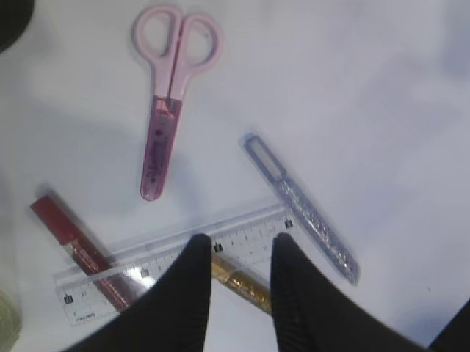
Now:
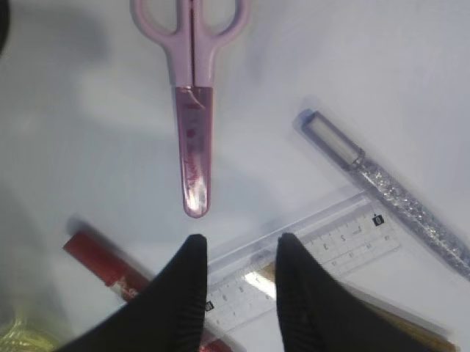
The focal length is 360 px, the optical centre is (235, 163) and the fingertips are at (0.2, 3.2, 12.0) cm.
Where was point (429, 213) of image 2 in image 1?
[326, 225]
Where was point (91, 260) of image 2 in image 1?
[51, 221]
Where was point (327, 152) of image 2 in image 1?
[260, 166]
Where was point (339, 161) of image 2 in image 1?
[268, 175]
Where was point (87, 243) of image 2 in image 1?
[51, 206]
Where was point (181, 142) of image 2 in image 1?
[148, 138]
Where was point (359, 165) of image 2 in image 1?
[281, 180]
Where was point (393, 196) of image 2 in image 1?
[302, 207]
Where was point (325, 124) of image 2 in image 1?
[261, 145]
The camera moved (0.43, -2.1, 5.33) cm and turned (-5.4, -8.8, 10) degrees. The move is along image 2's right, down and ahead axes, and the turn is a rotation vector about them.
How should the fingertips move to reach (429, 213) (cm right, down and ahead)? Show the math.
In image 1: (326, 225)
Lens distortion: small
With the camera's turn undone = (326, 225) rotated by (5.4, 8.8, -10) degrees = (393, 171)
Shift in y = 171 - 213 = -42 px
Pixels from centre = 171 - 163 = 8 px
Depth = (focal length * move down - pixels from centre * move ahead) / shift = (360 * (-2.1) - 8 * 5.33) / (-42) = (-756 - 42.64) / (-42) = -798.64 / (-42) = 19.0 cm
Right of the camera = (x - centre x) * depth / focal length = (429 - 235) * 19.0 / 360 = 10.2 cm
Down from the camera = (y - centre y) * depth / focal length = (213 - 163) * 19.0 / 360 = 2.6 cm
From the fingertips = (right, down, depth) - fingertips = (10.2, 2.6, 19.0) - (0.2, 3.2, 12.0) = (10.0, -0.6, 7.0) cm
Between the fingers? no
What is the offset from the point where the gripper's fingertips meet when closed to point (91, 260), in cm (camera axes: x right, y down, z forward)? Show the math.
In image 1: (51, 221)
Lens distortion: small
With the camera's turn undone = (51, 221) rotated by (5.4, 8.8, -10) degrees = (127, 208)
Shift in y = 208 - 260 = -52 px
Pixels from centre = 208 - 163 = 45 px
Depth = (focal length * move down - pixels from centre * move ahead) / shift = (360 * (-2.1) - 45 * 5.33) / (-52) = (-756 - 239.85) / (-52) = -995.85 / (-52) = 19.2 cm
Right of the camera = (x - centre x) * depth / focal length = (91 - 235) * 19.2 / 360 = -7.7 cm
Down from the camera = (y - centre y) * depth / focal length = (260 - 163) * 19.2 / 360 = 5.2 cm
From the fingertips = (right, down, depth) - fingertips = (-7.7, 5.2, 19.2) - (0.2, 3.2, 12.0) = (-7.9, 2.0, 7.2) cm
Between the fingers? no
